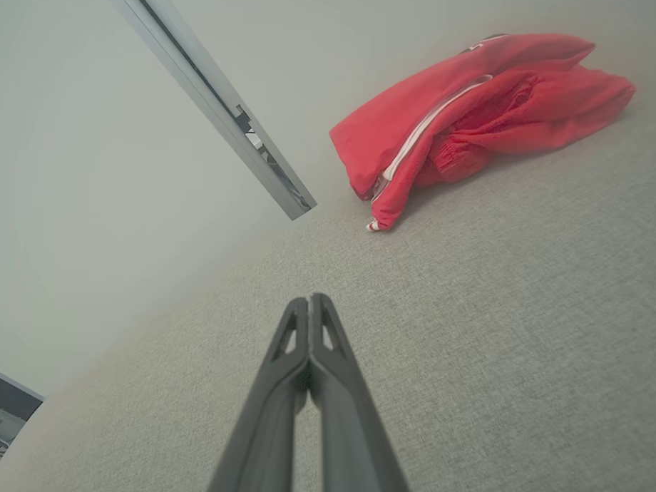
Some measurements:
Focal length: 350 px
Prompt: Which is closer to where the photo was taken from, point x=171, y=214 or the garment seen at x=477, y=98?
Response: The garment seen at x=477, y=98.

Prompt: What distance separates point x=227, y=344 from the camera?
Response: Approximately 33.4 cm.

Prompt: Tell me how far into the scene point x=6, y=43 sits, measured from the camera.
Response: Approximately 58.1 cm.

Prompt: Give me the depth of point x=405, y=181.
Response: Approximately 29.6 cm.

Prompt: For this photo, is point x=278, y=269 or point x=403, y=48 closer to the camera?
Response: Point x=278, y=269.

Prompt: What depth would a depth sensor at the camera report for point x=389, y=306?
Response: Approximately 24.6 cm.

Prompt: Report the point-to-point distance between the garment seen at x=477, y=98 and point x=171, y=214.
Response: Approximately 65.7 cm.

